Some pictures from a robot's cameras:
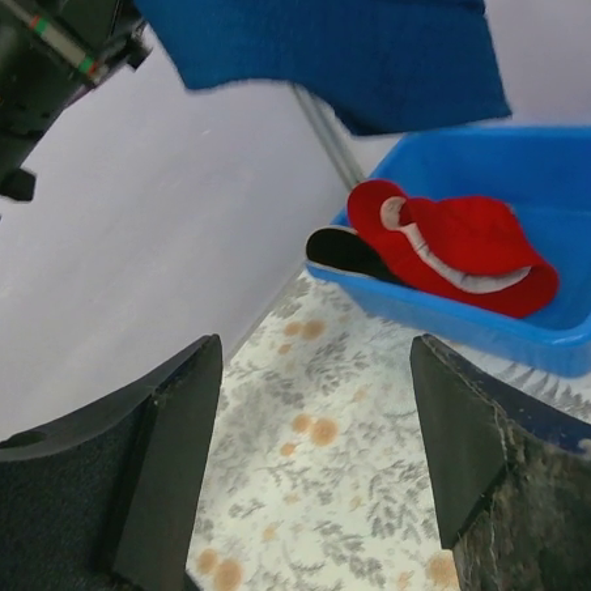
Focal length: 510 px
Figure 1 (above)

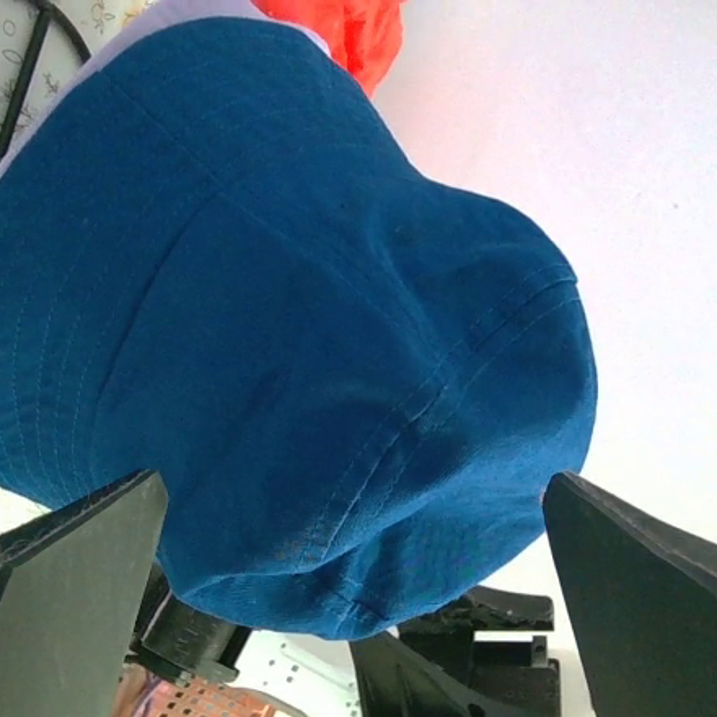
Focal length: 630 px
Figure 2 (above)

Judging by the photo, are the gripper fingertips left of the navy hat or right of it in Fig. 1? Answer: Left.
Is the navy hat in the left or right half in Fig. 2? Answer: Left.
